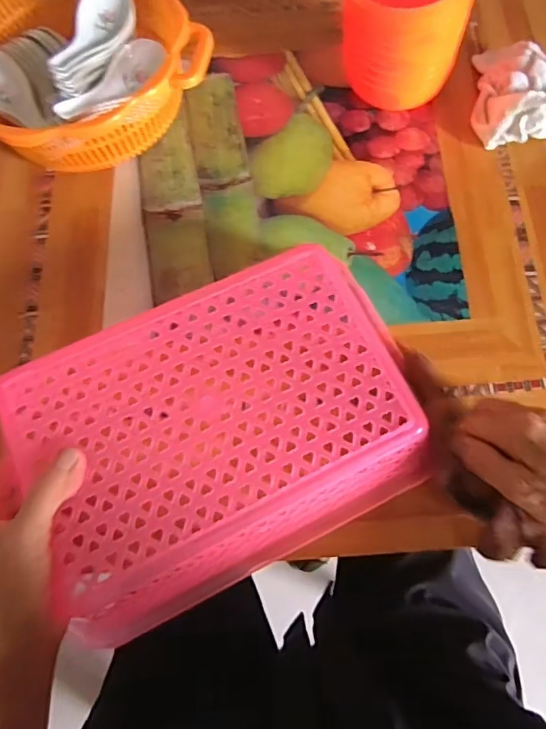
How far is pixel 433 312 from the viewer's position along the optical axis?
44.0 cm

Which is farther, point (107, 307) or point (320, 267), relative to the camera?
point (107, 307)

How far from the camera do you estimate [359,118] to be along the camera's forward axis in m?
0.503

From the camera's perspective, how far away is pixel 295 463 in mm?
336

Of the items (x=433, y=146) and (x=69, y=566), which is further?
(x=433, y=146)

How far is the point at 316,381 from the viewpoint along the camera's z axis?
13.82 inches

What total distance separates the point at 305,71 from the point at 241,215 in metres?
0.184

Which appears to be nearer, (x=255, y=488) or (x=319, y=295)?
(x=255, y=488)

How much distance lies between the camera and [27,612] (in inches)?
12.25

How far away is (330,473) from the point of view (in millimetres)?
338

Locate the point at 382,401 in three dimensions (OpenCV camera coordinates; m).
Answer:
(0.074, 0.024, 0.345)

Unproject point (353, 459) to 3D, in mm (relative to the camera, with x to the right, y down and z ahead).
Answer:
(53, 61, 338)

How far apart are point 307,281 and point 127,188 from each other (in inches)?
9.31

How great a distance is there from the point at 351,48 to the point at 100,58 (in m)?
0.225

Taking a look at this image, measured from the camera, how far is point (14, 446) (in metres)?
0.349

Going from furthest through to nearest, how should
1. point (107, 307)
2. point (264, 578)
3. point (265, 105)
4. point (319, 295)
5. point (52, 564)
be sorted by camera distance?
point (264, 578) → point (265, 105) → point (107, 307) → point (319, 295) → point (52, 564)

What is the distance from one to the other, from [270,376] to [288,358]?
1.8 cm

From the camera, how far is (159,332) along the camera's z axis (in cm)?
36.7

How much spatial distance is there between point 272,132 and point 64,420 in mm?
340

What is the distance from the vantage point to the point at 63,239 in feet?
1.604

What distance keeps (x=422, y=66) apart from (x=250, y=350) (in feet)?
0.979

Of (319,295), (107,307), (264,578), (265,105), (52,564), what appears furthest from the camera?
(264,578)

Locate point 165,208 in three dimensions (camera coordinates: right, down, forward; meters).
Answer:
(-0.101, -0.148, 0.489)
